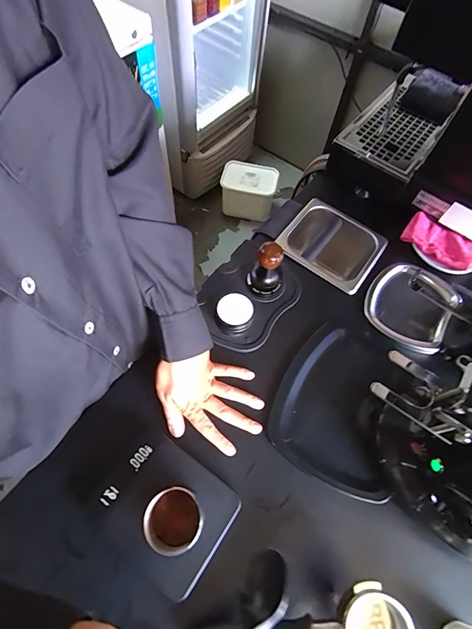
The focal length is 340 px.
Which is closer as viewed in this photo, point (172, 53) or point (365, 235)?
point (365, 235)

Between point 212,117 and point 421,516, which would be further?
point 212,117

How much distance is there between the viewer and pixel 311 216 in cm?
70.3

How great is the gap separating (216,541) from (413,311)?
532 mm

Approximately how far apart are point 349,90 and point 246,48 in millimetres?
507

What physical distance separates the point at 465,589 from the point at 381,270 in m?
0.514

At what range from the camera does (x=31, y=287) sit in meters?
0.237

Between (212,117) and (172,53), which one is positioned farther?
(212,117)

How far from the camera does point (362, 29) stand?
128.9 cm

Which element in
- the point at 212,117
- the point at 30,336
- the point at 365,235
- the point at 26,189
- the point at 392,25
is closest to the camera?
the point at 26,189

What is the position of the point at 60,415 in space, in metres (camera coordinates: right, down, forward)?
(-0.200, 0.116, 0.384)

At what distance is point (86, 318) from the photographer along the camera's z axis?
32.0 cm

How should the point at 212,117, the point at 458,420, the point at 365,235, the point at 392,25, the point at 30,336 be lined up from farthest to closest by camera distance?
1. the point at 212,117
2. the point at 392,25
3. the point at 365,235
4. the point at 458,420
5. the point at 30,336

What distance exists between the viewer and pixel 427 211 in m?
0.650

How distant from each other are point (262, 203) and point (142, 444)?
152.4 cm

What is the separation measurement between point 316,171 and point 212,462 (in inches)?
24.62

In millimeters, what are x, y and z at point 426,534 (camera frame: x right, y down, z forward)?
(245, 285, 434)

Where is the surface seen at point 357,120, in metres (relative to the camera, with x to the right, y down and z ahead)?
(0.486, -0.778, 1.348)

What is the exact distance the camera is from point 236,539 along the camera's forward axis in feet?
1.377

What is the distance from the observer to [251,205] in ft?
5.804

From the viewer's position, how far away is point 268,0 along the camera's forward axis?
133.4cm

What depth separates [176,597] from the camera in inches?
14.73

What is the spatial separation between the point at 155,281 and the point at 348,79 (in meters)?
1.570
